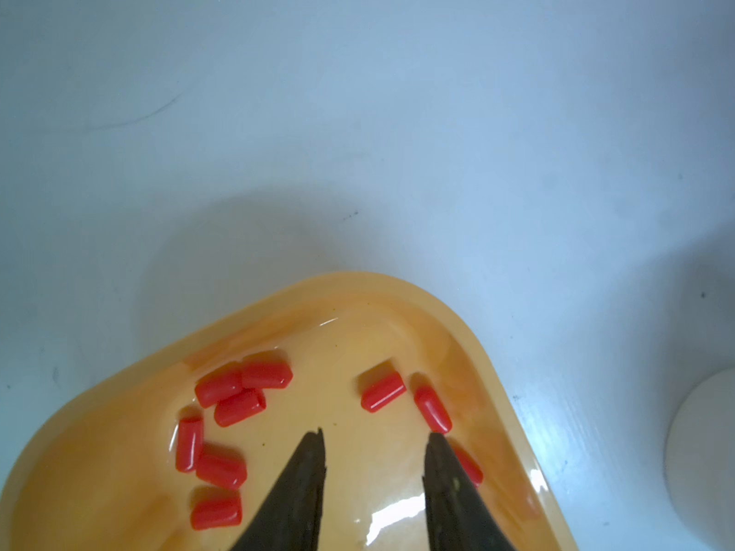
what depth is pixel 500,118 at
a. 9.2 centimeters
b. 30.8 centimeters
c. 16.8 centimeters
c
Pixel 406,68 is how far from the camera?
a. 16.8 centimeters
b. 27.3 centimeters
a
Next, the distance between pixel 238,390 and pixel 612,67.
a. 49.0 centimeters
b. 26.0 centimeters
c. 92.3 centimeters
b
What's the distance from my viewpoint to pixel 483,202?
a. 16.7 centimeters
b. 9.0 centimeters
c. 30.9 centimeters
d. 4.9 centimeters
a
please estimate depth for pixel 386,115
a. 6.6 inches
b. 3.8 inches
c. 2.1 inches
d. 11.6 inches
a
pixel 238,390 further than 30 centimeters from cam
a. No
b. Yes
a
